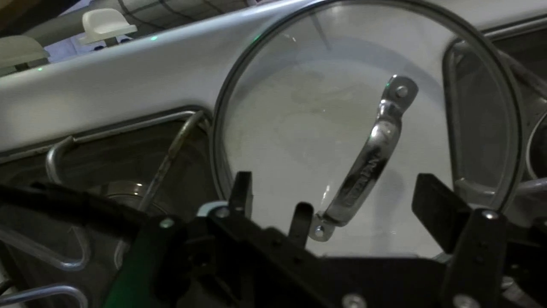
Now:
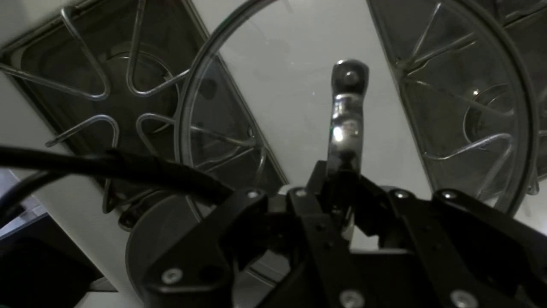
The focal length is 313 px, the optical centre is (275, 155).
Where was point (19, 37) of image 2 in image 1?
out of view
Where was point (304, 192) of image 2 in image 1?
on the gripper
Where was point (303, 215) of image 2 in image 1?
on the gripper
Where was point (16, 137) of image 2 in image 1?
out of view
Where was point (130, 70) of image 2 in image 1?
[123, 243]
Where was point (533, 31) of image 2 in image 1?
out of view
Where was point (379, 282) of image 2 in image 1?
on the gripper
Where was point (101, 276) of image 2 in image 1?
out of view
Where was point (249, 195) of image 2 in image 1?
on the gripper
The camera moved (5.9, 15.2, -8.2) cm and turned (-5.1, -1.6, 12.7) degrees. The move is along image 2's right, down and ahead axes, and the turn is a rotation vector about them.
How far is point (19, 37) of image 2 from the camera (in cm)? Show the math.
Same point in image 1: out of view, so can't triangulate
Depth by eye ≈ 33.4 cm
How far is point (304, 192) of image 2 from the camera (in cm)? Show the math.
Same point in image 1: it moves with the camera, so can't triangulate
Depth by eye ≈ 12.9 cm
